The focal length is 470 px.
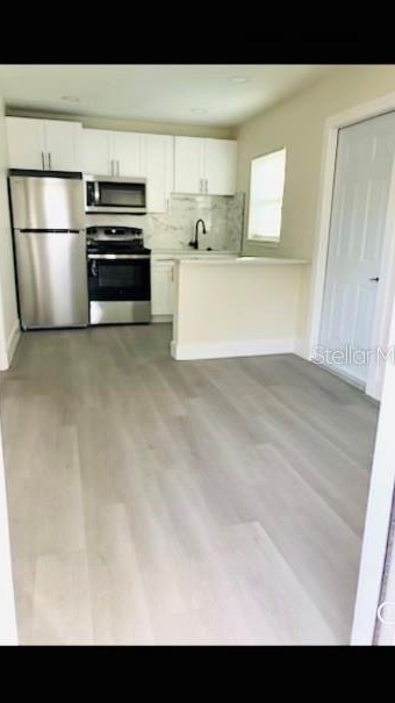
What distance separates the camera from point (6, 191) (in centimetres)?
493

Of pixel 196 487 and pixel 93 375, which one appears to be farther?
pixel 93 375

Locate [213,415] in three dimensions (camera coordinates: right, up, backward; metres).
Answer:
(0.10, -0.43, -3.16)

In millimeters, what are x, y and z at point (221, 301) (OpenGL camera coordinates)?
(223, 466, -4431)

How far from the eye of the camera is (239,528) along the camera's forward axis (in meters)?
1.99

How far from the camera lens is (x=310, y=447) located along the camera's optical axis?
2733 millimetres

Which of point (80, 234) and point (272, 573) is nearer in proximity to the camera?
point (272, 573)

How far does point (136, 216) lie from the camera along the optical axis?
20.1ft

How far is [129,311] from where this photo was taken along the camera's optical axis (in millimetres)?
5812

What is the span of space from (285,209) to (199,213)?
5.97 feet

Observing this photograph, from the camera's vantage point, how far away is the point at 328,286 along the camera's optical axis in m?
4.27

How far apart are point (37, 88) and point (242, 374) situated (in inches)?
132

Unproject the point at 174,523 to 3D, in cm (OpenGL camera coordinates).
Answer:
(-10, -73, -202)

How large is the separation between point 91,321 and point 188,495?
3.82 m

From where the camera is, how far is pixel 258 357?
4.61m

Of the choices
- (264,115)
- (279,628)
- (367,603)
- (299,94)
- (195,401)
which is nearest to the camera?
(367,603)

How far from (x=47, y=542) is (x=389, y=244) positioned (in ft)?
9.35

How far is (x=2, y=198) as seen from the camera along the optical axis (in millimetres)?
4647

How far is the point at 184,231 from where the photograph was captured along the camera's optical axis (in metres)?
6.39

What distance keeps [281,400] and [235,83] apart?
9.23 ft

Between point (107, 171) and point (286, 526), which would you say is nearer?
point (286, 526)

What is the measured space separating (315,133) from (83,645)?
421cm

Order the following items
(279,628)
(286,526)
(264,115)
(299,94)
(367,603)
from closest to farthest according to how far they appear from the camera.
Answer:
(367,603), (279,628), (286,526), (299,94), (264,115)
